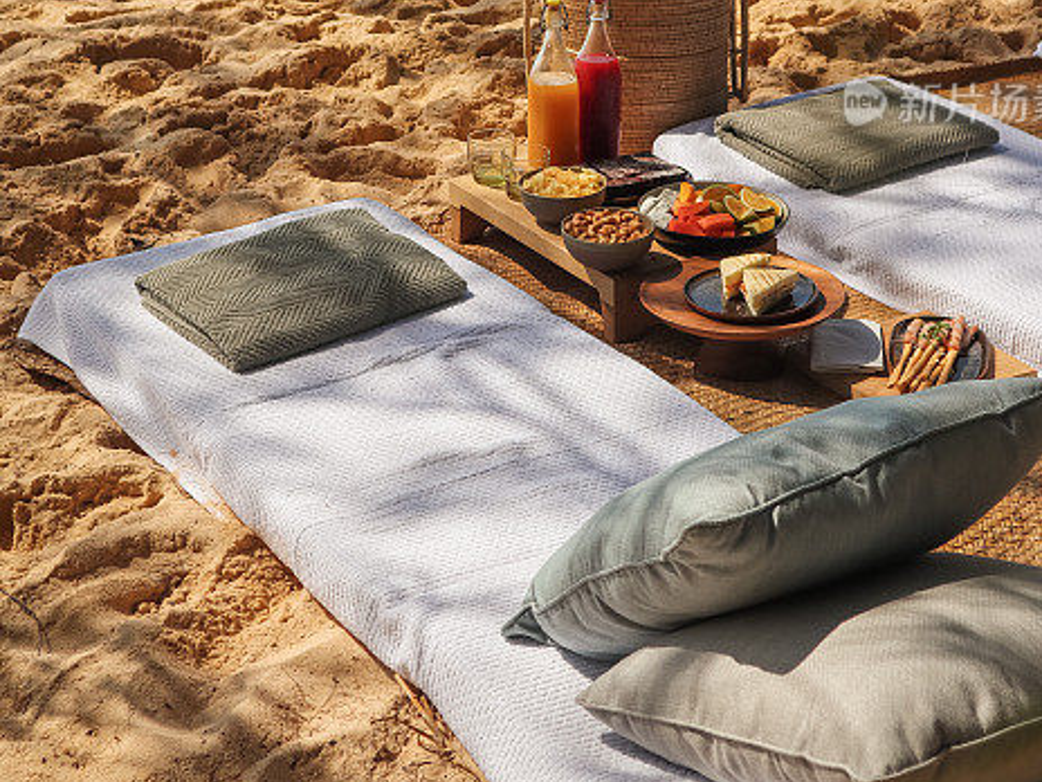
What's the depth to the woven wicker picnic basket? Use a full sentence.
In camera coordinates, the woven wicker picnic basket has a depth of 375 centimetres.
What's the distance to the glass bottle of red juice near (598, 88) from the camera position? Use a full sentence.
The range from the camera to the glass bottle of red juice near (598, 88) is 351 centimetres.
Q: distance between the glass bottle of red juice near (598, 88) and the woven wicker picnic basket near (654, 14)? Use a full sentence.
A straight line from the glass bottle of red juice near (598, 88) to the woven wicker picnic basket near (654, 14) would be 28 centimetres long.
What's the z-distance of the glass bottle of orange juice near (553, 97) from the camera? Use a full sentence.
The range from the camera to the glass bottle of orange juice near (553, 97) is 349 centimetres.
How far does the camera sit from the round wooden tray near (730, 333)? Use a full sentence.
The distance between the lens and the round wooden tray near (730, 333) is 307 centimetres.
